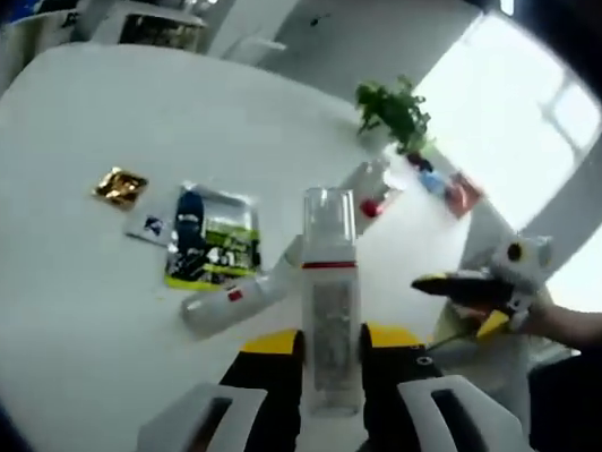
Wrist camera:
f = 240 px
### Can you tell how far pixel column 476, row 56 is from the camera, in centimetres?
About 144.6 cm.

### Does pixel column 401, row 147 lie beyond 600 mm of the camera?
Yep.

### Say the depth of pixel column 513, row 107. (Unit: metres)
About 1.374 m.

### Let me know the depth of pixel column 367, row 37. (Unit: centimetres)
About 212.6 cm.

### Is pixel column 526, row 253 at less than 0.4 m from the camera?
Yep.

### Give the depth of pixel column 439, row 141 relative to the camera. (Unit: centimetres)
About 198.6 cm.

